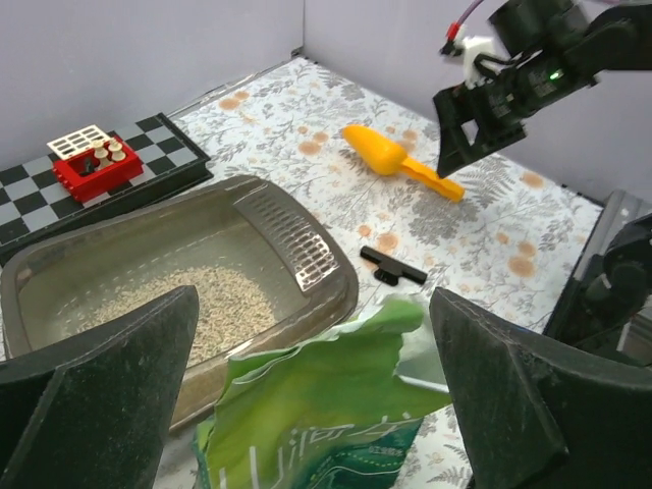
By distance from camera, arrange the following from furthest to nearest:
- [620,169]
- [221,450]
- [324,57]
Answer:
[324,57] > [620,169] > [221,450]

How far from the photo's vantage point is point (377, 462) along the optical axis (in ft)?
1.031

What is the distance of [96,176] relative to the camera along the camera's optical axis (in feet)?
1.784

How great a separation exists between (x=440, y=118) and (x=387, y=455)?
0.402m

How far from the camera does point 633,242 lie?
45.6 centimetres

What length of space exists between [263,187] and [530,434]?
0.481 meters

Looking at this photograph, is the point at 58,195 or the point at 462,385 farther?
the point at 58,195

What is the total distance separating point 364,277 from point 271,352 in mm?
362

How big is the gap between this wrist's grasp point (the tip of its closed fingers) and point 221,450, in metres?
0.129

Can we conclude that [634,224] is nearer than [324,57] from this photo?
Yes

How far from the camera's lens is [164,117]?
685 mm

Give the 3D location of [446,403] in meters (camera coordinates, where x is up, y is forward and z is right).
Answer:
(-0.103, 0.264, 0.085)

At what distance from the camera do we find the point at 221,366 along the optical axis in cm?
36.7

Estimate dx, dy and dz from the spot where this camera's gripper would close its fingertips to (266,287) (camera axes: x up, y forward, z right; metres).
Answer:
(-0.034, 0.382, -0.067)

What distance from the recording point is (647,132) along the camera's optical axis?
2.105ft

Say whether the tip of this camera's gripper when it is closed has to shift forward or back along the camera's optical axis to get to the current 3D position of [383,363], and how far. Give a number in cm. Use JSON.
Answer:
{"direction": "forward", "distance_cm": 9.1}

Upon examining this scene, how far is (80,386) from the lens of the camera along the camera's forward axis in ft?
0.259

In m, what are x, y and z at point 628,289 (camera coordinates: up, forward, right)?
(-0.050, 0.479, 0.376)

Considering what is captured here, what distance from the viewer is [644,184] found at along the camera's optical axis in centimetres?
69.1

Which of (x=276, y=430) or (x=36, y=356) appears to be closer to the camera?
(x=36, y=356)

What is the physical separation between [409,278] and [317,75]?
1.811 feet

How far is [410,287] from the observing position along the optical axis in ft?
1.828

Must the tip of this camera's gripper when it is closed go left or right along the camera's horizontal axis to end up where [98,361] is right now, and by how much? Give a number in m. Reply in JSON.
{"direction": "left", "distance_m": 0.046}

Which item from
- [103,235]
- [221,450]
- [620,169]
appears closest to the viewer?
[221,450]

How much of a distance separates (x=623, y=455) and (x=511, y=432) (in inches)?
1.27

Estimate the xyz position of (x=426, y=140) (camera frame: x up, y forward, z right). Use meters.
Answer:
(0.210, 0.772, 0.210)

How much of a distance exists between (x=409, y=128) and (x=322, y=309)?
1.670 feet
